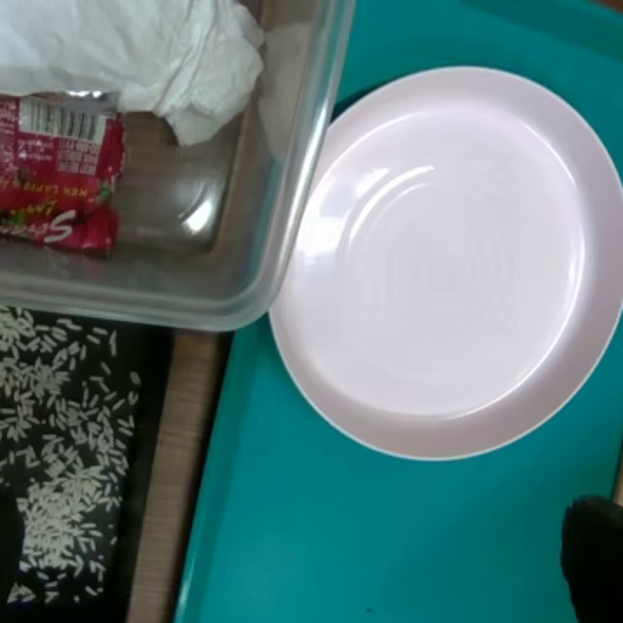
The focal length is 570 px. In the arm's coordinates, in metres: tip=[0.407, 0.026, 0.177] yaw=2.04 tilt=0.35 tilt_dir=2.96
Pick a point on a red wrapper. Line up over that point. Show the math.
Red wrapper: pixel (4, 163)
Going straight down, the gripper lands at: (210, 321)
Error right in the image: about -0.082 m
Error up in the image: about 0.068 m
Image right, in the arm's axes = (cos(yaw), sin(yaw)) = (cos(2.04), sin(2.04)) = (-0.452, 0.892)
Image up, in the arm's axes = (-sin(yaw), cos(yaw)) = (-0.892, -0.452)
Move = error right * image right + error up * image up = -0.082 * (-0.452, 0.892) + 0.068 * (-0.892, -0.452) = (-0.024, -0.104) m
New position = tip + move = (0.407, 0.026) + (-0.024, -0.104) = (0.383, -0.078) m
Length of the move = sqrt((-0.024)^2 + (-0.104)^2) = 0.107 m
Lined up before moving (within 0.02 m)? 0.107 >= 0.02, so no
